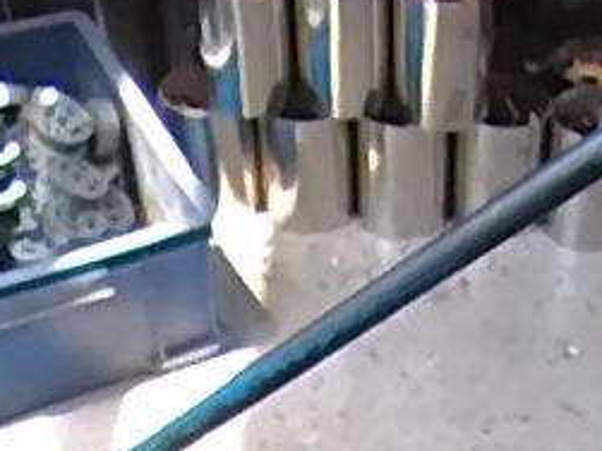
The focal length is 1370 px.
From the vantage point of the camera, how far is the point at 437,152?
122.2 centimetres

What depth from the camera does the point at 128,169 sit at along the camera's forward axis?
4.152ft

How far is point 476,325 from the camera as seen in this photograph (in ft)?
3.806

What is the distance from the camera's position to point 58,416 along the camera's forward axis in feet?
3.681

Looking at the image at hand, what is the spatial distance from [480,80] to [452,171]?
9.2 cm

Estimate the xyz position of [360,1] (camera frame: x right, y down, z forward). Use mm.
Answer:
(52, -192, 1177)

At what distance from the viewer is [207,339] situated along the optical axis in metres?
1.146

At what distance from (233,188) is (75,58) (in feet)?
0.647

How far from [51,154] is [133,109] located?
8.1 cm

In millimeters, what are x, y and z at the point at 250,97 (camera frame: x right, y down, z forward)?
(-43, -113, 1223)

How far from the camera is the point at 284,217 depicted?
1.278m

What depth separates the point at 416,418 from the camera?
110.7 centimetres

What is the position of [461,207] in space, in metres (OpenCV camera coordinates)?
(0.149, -0.017, 1.255)

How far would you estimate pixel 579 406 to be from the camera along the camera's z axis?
1097 millimetres

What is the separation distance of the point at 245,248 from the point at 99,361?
0.704ft

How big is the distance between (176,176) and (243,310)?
5.88 inches

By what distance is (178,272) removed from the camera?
1102 millimetres
